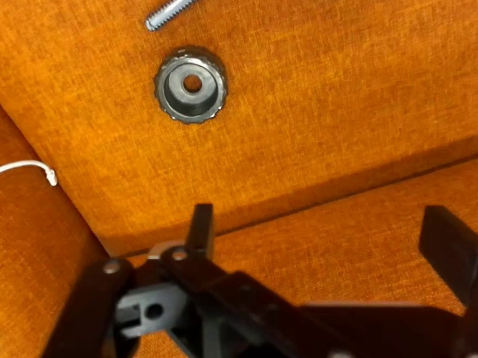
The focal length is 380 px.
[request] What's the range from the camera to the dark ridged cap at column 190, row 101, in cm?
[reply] About 33.3 cm.
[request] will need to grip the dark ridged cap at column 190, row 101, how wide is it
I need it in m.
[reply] About 0.060 m.
